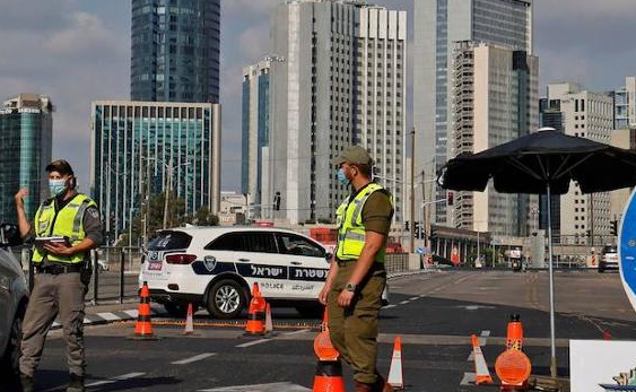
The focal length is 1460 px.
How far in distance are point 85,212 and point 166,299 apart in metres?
15.1

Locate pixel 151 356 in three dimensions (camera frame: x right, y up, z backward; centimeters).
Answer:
(-194, -187, -1704)

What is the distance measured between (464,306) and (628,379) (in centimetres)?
3246

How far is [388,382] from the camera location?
13186mm

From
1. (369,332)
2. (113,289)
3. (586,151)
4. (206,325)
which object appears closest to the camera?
(369,332)

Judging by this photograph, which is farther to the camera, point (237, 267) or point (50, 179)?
point (237, 267)

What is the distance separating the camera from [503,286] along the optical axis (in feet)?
190

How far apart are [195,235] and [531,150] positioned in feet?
44.9

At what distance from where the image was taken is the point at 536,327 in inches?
1025

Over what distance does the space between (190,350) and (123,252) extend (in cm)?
1730

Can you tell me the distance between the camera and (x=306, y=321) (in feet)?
92.2

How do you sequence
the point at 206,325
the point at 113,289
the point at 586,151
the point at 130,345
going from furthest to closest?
the point at 113,289
the point at 206,325
the point at 130,345
the point at 586,151

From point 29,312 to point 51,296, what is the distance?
0.25 meters

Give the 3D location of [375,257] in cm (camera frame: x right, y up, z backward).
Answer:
(42, -45, -1079)

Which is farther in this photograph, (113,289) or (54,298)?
(113,289)

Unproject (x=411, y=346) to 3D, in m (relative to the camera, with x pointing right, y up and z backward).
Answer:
(1.27, -2.04, -20.08)

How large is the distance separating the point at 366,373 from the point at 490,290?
40.9 meters

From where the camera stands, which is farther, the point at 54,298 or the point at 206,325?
the point at 206,325

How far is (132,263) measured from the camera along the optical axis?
229ft

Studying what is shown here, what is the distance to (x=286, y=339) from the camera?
2089 centimetres

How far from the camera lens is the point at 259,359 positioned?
54.4 feet

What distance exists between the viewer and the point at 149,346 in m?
19.0

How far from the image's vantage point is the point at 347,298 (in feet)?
35.2
